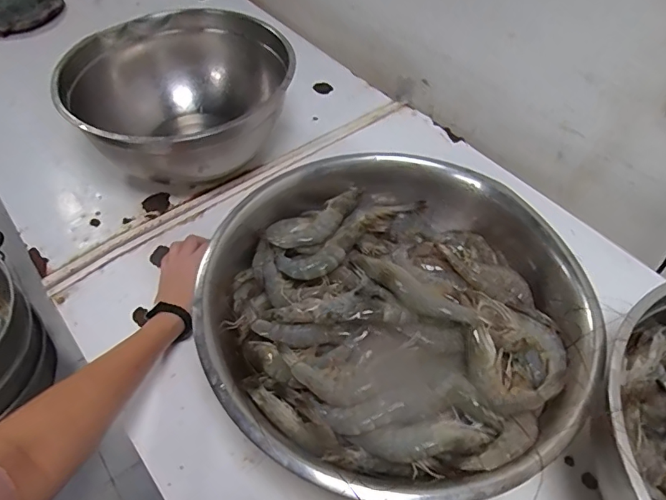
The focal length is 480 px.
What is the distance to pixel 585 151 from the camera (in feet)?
2.45

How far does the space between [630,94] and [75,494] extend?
1494mm

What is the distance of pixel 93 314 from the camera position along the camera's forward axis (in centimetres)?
59.0

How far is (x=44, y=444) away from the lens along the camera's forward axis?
34.8 centimetres

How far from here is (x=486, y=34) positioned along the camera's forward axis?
84.4 centimetres

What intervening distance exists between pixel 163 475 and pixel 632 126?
74.5cm

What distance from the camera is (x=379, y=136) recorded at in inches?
32.27

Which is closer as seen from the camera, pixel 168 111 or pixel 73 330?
pixel 73 330

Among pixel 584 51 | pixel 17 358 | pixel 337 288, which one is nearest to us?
pixel 337 288

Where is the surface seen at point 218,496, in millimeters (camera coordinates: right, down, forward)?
(-117, 250, 466)

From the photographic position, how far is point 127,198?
725mm

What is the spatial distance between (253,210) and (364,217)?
0.12m

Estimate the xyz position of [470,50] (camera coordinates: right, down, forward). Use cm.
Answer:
(24.1, -35.4, 87.7)

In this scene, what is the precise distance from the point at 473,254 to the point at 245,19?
0.50 m

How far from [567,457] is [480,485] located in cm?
19.1

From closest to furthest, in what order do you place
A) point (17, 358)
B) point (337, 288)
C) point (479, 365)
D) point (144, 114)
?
point (479, 365), point (337, 288), point (144, 114), point (17, 358)

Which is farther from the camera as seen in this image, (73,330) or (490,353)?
(73,330)

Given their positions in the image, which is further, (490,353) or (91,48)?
(91,48)

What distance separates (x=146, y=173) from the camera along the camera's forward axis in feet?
2.29

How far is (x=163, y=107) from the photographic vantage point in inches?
32.81

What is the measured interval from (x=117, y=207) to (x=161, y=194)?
0.220ft

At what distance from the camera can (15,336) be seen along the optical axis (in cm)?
115.6

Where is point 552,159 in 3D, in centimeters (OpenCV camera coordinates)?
(35.7, -14.5, 80.3)
